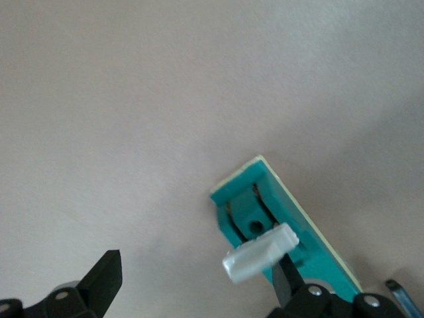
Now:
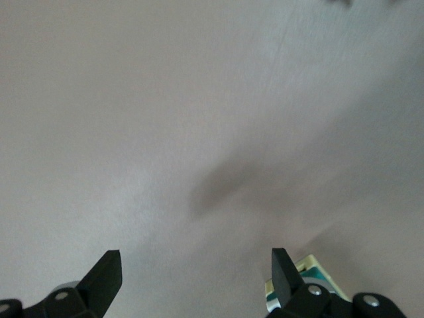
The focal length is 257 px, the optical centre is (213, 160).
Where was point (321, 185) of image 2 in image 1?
[272, 80]
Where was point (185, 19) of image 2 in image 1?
out of view
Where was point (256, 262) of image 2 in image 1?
[207, 164]
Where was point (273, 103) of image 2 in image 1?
out of view
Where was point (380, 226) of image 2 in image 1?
[331, 123]
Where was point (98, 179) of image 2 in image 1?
[61, 83]
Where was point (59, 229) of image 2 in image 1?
[27, 136]
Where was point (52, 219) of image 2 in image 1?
[21, 126]
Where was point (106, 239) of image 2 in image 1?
[69, 145]
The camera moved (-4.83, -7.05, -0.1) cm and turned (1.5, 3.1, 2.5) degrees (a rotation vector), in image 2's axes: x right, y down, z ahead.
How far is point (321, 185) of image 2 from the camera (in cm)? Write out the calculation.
Match in image 1: (272, 80)
Lens distortion: small
With the camera's turn undone = (272, 80) rotated by (-1.5, -3.1, -2.5) degrees = (254, 86)
Shift in y = 86 - 185 = -99 px
Pixels from centre = 86 - 160 = -74 px
Depth = (focal length × move down - pixels from centre × move ahead) / shift = (257 × (-7.05) - (-74) × (-0.1)) / (-99) = (-1811.85 - 7.4) / (-99) = -1819.25 / (-99) = 18.4 cm
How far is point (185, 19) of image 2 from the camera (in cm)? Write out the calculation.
Match in image 1: out of view, so can't triangulate
Estimated depth ≈ 18.3 cm
